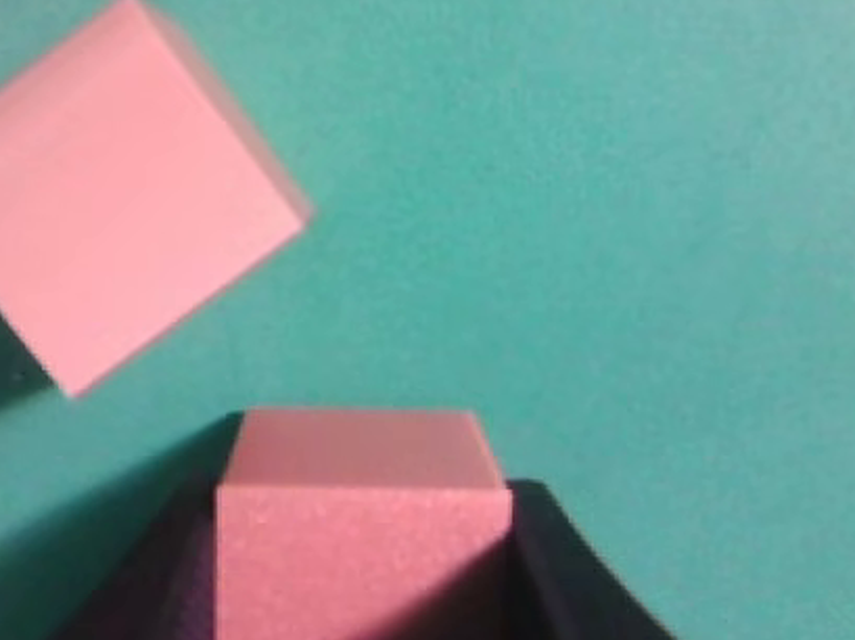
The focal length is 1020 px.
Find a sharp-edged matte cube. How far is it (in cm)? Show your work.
Location: (105, 193)
Endpoints: (18, 78), (192, 308)
Span in the image = √((192 − 18)² + (308 − 78)²) = 288 px
Actual span ≈ 3.0 cm
Depth = focal length × actual span ÷ span in the image = 1020 × 3.0 ÷ 288 = 10.6 cm
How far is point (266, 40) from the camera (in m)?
0.134
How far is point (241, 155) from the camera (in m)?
0.107
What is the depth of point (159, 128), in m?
0.106
